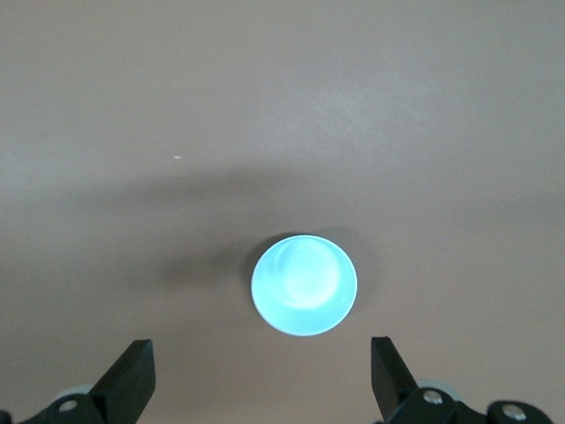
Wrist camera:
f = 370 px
(1) the depth at the spot at column 400, row 67? I need it in mm. A rough figure will do. Answer in JSON.
Solution: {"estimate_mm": 428}
(2) For this image, determine the depth of the spot at column 363, row 115. I need it in mm. A rough figure will do. Answer in JSON.
Solution: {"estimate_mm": 437}
(3) Depth to the spot at column 344, row 97, please. I need it in mm. A rough figure will do. Answer in JSON.
Solution: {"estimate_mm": 434}
(4) What's the as-the-crow-flies distance from the spot at column 547, row 122 to the spot at column 400, row 67? I need it in mm. A rough figure will do. Answer in JSON.
Solution: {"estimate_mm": 191}
(5) please estimate depth for the spot at column 527, row 129
I need it in mm. A rough figure will do. Answer in JSON.
Solution: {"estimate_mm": 437}
(6) What's the range from the camera to the spot at column 386, row 46? I need it in mm. A rough figure will do. Answer in JSON.
Solution: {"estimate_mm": 425}
